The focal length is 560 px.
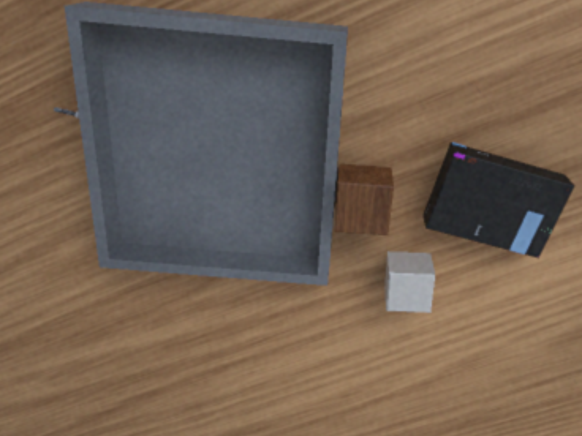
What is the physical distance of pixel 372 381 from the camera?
472 mm

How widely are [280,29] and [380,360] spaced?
0.910ft

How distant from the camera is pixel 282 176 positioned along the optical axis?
39.5cm

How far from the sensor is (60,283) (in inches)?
18.13

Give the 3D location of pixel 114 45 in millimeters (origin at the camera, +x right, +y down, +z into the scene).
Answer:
(-110, -109, 370)

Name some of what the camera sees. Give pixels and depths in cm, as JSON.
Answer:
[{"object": "tray", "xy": [209, 139], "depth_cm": 39.0}, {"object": "cube", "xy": [364, 199], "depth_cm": 36.0}, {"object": "box", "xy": [495, 201], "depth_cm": 36.4}]

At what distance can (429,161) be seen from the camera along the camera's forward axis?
0.381 m

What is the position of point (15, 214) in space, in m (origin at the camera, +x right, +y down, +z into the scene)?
(-0.200, -0.003, 0.437)

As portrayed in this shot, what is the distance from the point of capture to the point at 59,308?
1.548ft

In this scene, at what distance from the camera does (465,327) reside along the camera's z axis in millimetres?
438

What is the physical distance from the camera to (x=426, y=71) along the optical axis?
355mm

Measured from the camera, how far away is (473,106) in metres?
0.360
